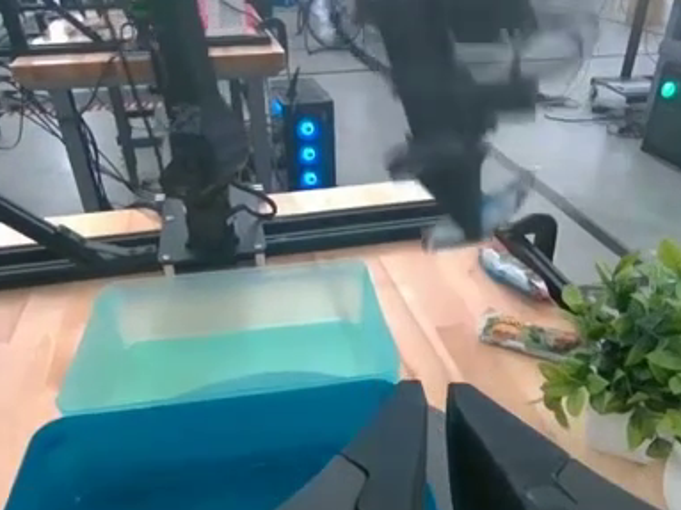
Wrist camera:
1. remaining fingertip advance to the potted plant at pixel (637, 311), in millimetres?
283
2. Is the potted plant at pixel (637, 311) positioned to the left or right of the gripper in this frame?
right
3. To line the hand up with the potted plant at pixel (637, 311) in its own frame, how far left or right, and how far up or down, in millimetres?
right: 172, down: 84
